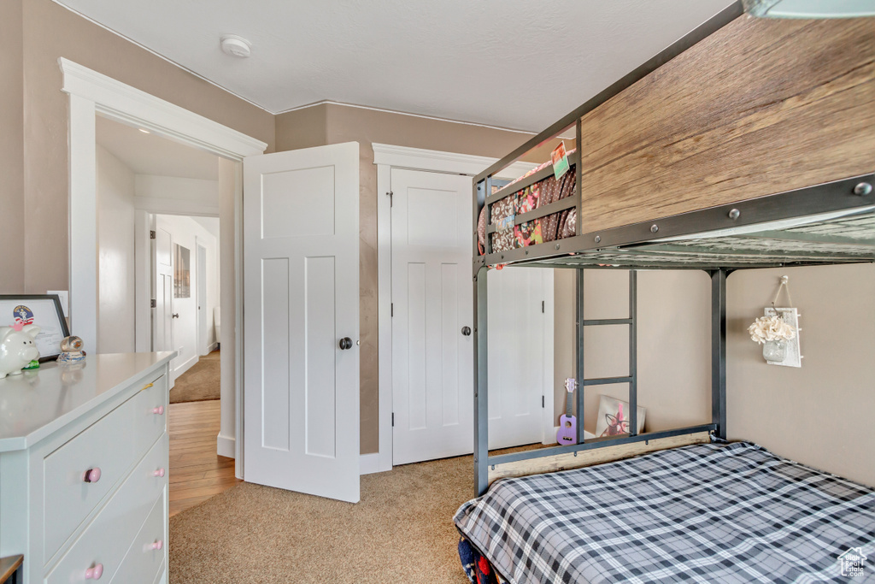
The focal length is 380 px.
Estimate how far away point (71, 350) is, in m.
1.193
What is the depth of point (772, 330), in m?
1.681
